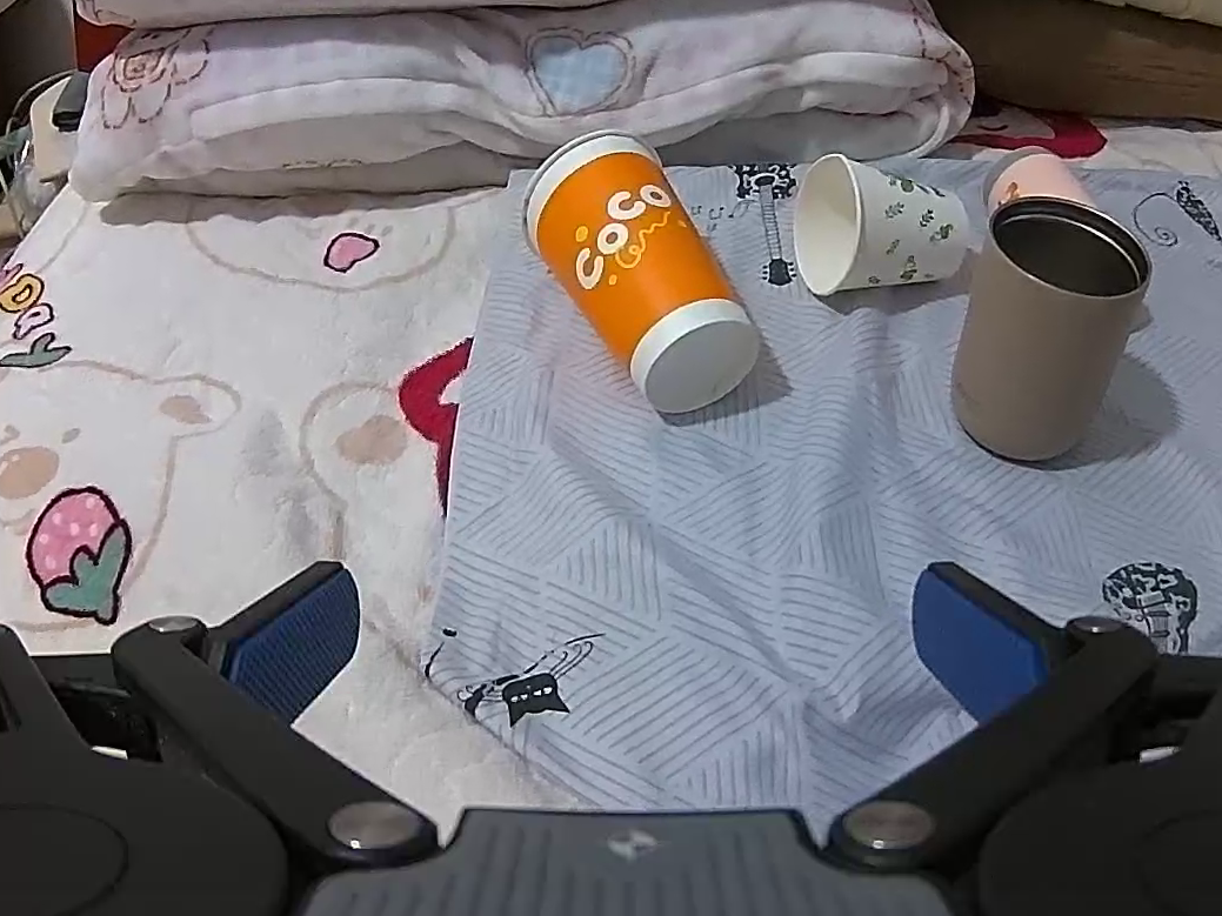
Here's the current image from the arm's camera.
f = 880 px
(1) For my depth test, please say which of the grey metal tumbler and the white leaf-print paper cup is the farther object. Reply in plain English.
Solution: Of the grey metal tumbler and the white leaf-print paper cup, the one with the larger depth is the white leaf-print paper cup.
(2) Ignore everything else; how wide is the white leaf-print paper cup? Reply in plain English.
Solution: Side to side, the width of the white leaf-print paper cup is about 6.2 cm.
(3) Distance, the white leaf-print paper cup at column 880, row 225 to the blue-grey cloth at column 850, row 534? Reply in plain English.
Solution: The distance from the white leaf-print paper cup to the blue-grey cloth is 16.0 cm.
